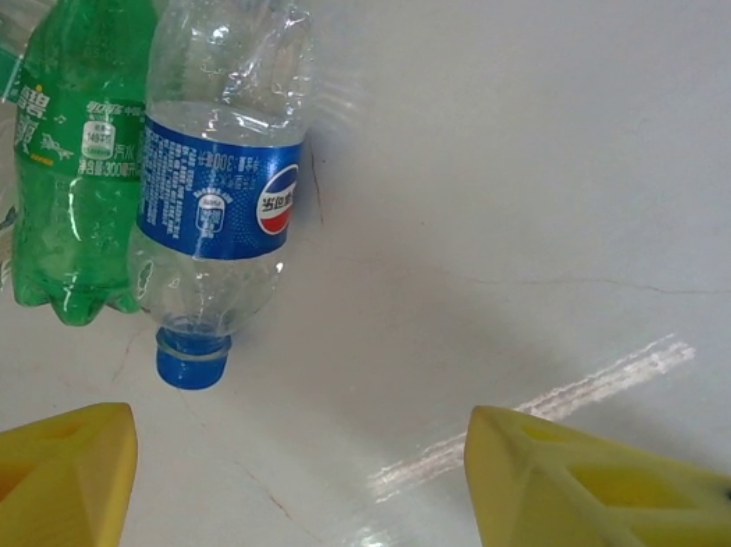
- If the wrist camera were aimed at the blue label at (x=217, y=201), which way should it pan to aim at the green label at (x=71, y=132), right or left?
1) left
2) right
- 1
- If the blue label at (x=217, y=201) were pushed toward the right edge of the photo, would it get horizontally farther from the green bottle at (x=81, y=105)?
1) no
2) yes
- 2
